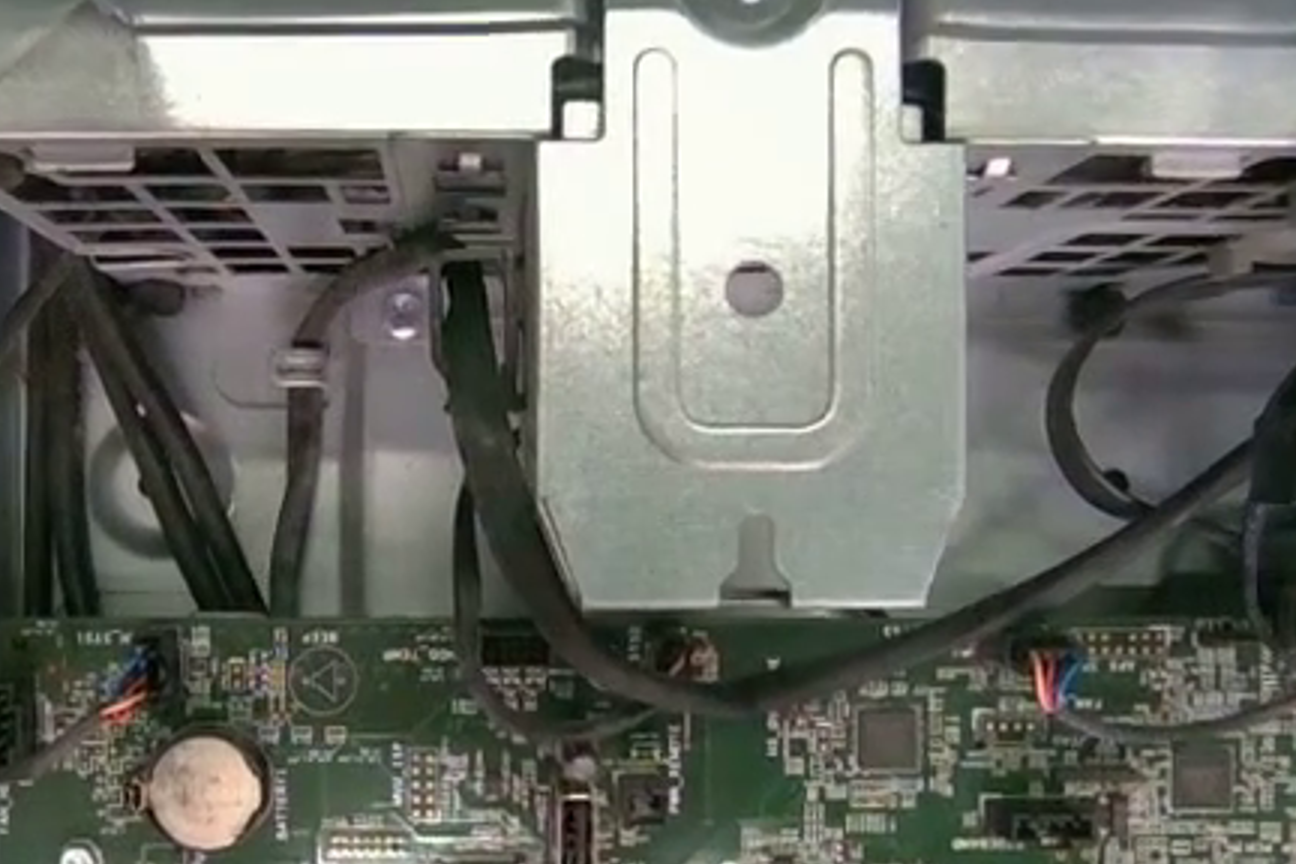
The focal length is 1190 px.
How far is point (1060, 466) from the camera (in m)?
0.209
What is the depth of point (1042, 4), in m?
0.135
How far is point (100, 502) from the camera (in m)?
0.232
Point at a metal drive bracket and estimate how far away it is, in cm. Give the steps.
Position in the image: (745, 436)
Endpoints: (538, 216), (961, 216)
Apparent span = 961 - 538 = 423 px
True span: about 4.8 cm
Distance = focal length * true span / apparent span = 1190 * 4.8 / 423 = 13.5 cm
